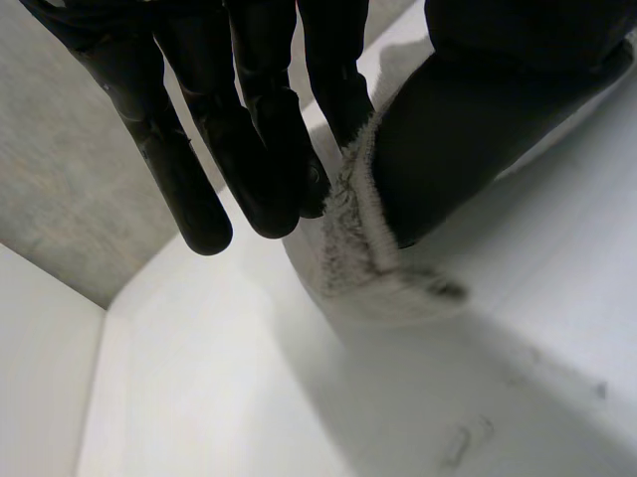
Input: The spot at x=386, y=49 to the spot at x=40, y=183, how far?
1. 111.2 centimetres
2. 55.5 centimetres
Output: 2. 55.5 centimetres
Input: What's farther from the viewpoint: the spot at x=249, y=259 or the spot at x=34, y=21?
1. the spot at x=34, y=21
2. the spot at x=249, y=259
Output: 1. the spot at x=34, y=21
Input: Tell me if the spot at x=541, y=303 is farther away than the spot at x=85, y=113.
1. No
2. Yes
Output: 1. No
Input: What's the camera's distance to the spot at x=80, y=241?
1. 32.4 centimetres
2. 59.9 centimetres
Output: 2. 59.9 centimetres
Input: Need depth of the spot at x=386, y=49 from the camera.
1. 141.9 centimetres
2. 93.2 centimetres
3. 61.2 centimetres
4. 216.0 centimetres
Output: 3. 61.2 centimetres
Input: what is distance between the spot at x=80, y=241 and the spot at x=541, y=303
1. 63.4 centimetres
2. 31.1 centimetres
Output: 1. 63.4 centimetres
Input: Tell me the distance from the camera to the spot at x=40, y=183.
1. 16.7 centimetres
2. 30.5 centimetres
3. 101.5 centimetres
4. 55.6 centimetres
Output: 4. 55.6 centimetres
